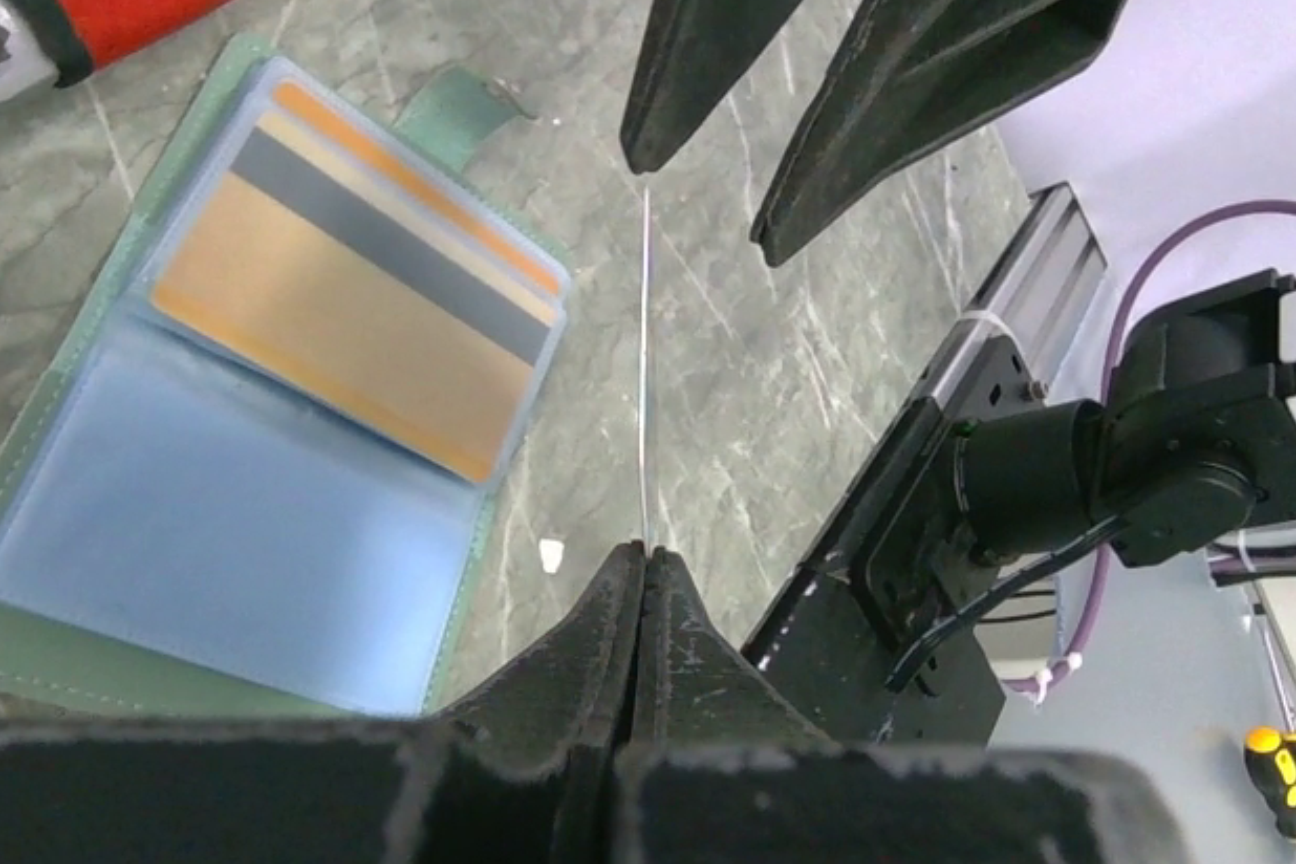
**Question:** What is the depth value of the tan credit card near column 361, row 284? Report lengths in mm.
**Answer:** The depth of the tan credit card near column 361, row 284 is 213 mm.

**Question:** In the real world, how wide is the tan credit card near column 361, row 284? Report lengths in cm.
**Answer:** The true width of the tan credit card near column 361, row 284 is 8.6 cm.

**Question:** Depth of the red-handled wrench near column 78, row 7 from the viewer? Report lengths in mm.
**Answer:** Along the camera's viewing axis, the red-handled wrench near column 78, row 7 is 187 mm out.

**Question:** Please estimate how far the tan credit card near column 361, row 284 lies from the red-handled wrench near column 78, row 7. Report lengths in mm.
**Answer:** In the real scene, the tan credit card near column 361, row 284 and the red-handled wrench near column 78, row 7 are separated by 78 mm, point to point.

